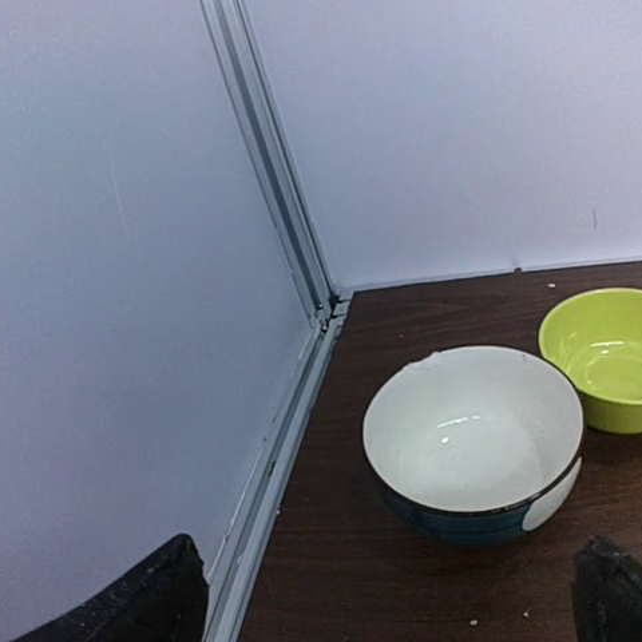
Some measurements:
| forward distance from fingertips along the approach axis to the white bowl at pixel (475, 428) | 151 mm. |
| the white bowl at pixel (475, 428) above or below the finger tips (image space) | Above. |
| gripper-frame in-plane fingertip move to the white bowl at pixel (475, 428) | 51 mm right; 71 mm down. |
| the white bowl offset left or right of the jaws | 51 mm right. |
